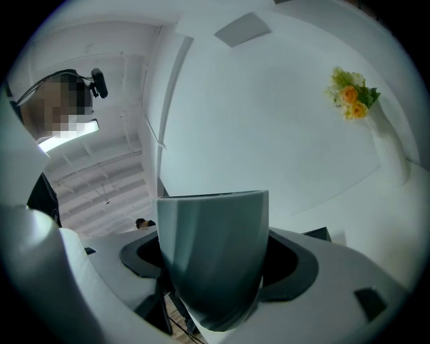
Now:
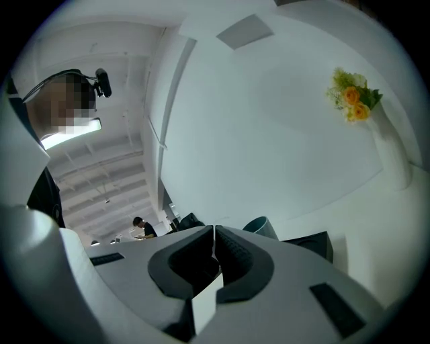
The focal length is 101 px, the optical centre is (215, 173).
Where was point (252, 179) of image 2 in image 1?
[253, 176]
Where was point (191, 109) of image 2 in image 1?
[189, 108]
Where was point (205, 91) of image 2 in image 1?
[203, 89]
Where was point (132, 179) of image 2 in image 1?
[131, 179]
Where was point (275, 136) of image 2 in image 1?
[275, 133]
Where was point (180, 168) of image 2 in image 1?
[179, 167]
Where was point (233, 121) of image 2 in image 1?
[232, 119]
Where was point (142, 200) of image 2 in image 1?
[142, 200]
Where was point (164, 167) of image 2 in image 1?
[164, 166]
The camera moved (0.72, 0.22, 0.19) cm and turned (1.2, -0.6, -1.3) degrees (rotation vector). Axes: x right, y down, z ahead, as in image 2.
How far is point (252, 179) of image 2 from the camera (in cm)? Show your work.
Match in image 1: (253, 176)
Lens distortion: small
Corrected for the turn = (253, 176) rotated by (-1.2, 0.6, 1.3) degrees = (254, 179)
Shift in x = 254 - 252 = 2 px, too small to triangulate
Depth by eye ~ 53.2 cm
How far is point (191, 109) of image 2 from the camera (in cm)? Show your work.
Match in image 1: (189, 108)
Lens distortion: too large to triangulate
Depth by eye ~ 71.9 cm
